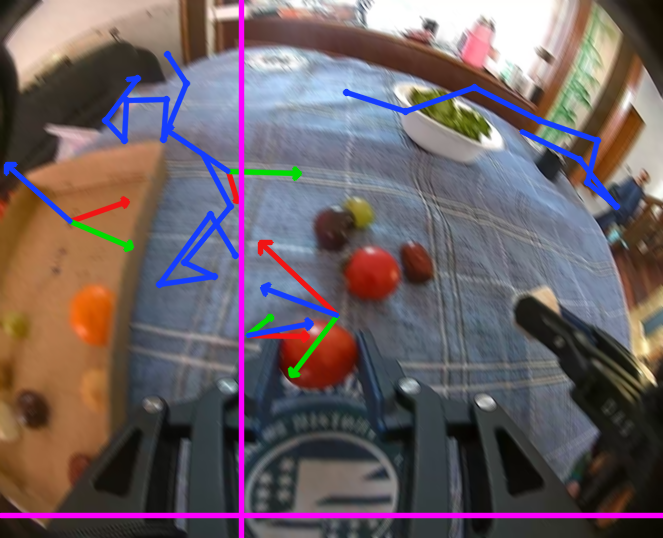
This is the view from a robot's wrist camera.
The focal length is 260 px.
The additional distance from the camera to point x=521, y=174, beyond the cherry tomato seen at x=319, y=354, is 22.5 centimetres.
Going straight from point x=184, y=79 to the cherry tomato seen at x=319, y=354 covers 48.9 centimetres.
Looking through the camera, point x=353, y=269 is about 14.8 centimetres away.
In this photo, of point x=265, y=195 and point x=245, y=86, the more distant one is point x=245, y=86.
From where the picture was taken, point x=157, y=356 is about 12.0 centimetres away.
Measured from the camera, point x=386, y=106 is 33.1 centimetres away.
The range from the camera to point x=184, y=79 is 30.6 centimetres.
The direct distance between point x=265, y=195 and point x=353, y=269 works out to 10.0 centimetres.
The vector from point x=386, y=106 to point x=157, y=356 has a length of 40.9 centimetres.
